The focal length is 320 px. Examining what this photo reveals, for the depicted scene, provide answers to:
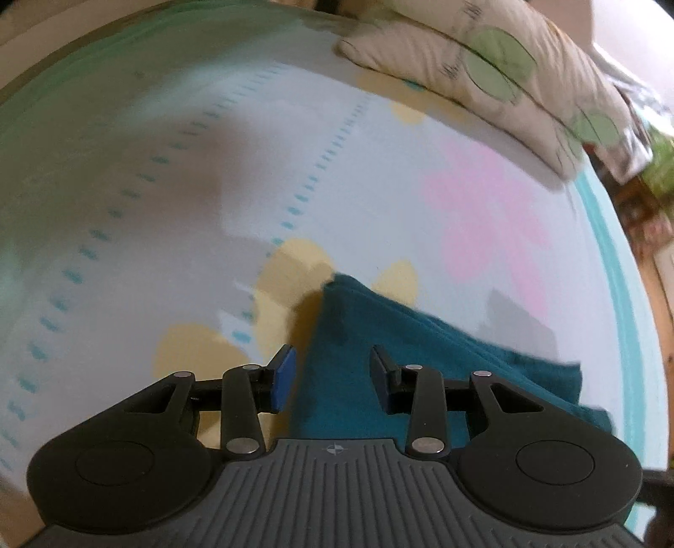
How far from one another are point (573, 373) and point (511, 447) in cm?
31.2

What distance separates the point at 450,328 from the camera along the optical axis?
10.23 inches

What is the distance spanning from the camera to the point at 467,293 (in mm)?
288

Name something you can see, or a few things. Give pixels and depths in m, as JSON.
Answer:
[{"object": "white flower-print bed sheet", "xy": [379, 177], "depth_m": 0.335}]

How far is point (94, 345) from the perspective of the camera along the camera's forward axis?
0.171 meters

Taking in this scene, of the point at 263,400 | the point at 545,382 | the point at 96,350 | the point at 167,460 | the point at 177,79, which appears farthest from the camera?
the point at 177,79

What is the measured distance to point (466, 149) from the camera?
43.2 centimetres

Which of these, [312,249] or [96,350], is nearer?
[96,350]

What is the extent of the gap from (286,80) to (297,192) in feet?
0.802

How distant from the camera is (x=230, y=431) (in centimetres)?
6.6

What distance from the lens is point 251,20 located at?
53.0 cm

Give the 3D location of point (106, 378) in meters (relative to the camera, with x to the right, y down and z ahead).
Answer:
(-0.151, 0.064, 0.164)

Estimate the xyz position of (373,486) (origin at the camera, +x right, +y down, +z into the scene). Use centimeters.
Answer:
(0.7, 3.8, 5.0)

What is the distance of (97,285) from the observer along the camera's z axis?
0.637 feet

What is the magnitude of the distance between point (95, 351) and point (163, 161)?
0.195 m

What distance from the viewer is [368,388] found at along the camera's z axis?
19.4 centimetres

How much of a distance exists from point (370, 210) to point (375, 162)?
0.081 m
